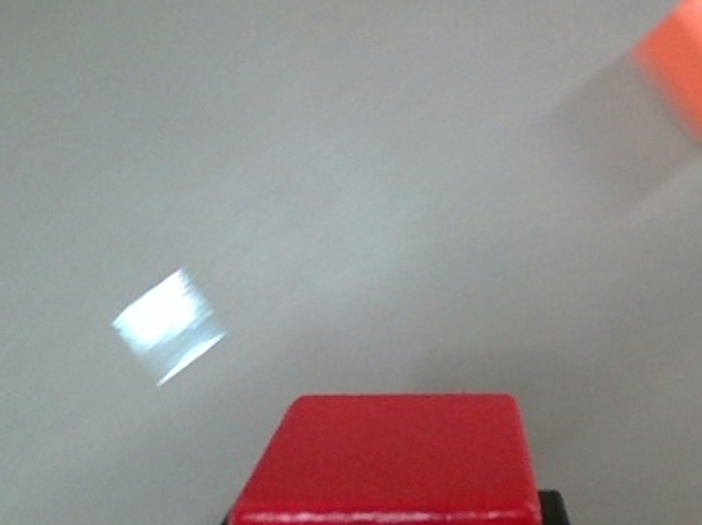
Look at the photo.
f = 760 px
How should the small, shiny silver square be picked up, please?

Gently, by its edges.

The red block at (379, 522): less than 55 mm from camera?

no

Tell me which of the surface at (112, 89) and the surface at (418, 482) is more distant from the lens.

the surface at (112, 89)

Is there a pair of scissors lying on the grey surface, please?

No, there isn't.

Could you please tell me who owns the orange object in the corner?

Sorry, the photo can't show that.

